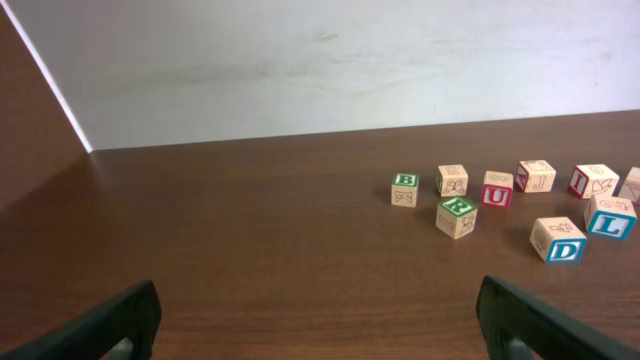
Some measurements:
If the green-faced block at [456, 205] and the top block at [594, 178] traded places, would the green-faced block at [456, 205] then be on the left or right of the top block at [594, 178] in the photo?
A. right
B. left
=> A. right
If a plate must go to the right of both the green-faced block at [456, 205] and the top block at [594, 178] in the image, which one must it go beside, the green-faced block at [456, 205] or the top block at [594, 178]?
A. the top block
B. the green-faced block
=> A. the top block
